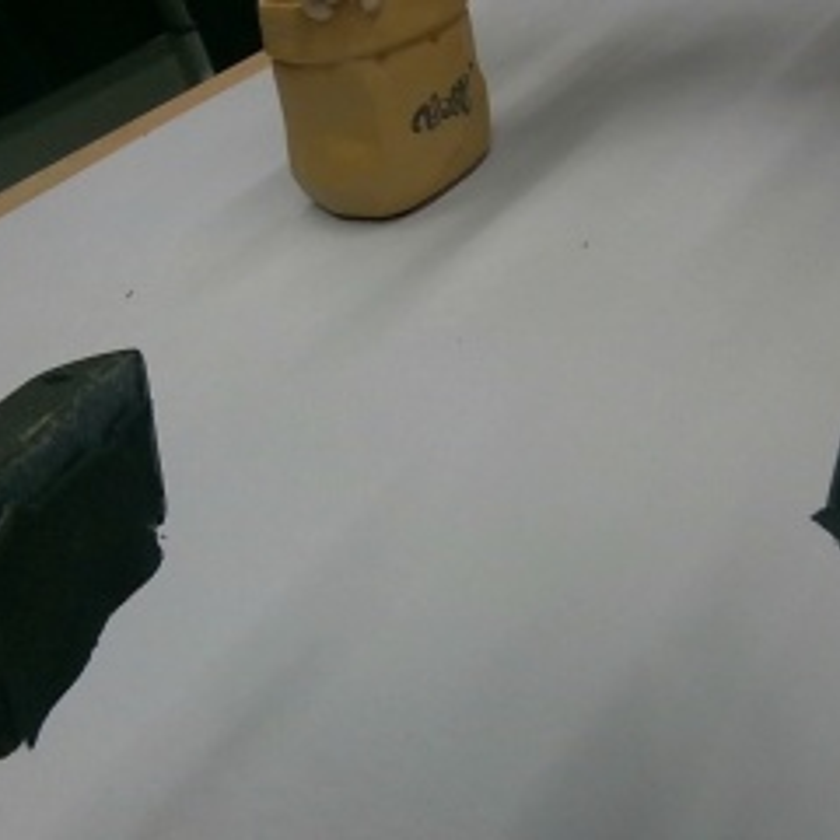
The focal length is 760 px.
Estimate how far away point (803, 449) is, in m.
0.18
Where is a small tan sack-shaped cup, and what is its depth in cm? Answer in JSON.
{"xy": [383, 89], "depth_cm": 26.3}
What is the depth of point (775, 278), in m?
0.22
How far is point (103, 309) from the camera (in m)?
0.29
